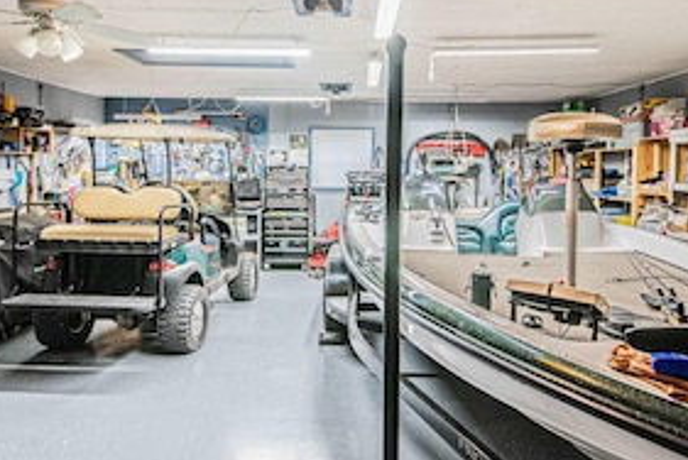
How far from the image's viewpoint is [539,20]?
3.88 metres

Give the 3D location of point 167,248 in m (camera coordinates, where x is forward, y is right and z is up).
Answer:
(4.48, -1.53, -0.08)

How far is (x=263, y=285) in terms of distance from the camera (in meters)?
7.25

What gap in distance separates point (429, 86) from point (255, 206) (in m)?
3.08

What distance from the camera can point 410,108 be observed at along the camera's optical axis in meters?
9.16

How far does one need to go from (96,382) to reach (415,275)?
2500 millimetres

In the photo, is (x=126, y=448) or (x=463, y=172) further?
(x=463, y=172)

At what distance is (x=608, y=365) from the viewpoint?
190cm

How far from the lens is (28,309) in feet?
13.3

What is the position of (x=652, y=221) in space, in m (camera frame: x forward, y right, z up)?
(6.63, 3.52, 0.25)

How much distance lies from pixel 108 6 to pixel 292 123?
6.21 m

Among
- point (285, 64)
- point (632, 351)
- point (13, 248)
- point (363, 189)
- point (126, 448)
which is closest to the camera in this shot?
point (632, 351)

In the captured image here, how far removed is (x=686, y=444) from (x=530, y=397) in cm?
55

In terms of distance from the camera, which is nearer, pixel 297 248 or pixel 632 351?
pixel 632 351

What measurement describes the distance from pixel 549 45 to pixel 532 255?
203 cm

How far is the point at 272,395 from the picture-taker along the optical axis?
3.89 m

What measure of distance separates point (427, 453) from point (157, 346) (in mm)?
2395

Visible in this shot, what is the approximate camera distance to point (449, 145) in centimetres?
925

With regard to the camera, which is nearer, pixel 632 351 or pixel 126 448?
pixel 632 351

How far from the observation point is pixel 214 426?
134 inches

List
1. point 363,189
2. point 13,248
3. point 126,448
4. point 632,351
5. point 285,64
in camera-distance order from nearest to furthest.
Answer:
point 632,351, point 126,448, point 13,248, point 285,64, point 363,189

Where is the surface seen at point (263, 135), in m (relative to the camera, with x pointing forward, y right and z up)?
(9.30, -1.53, 1.83)

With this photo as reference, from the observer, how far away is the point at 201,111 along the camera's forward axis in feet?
28.8
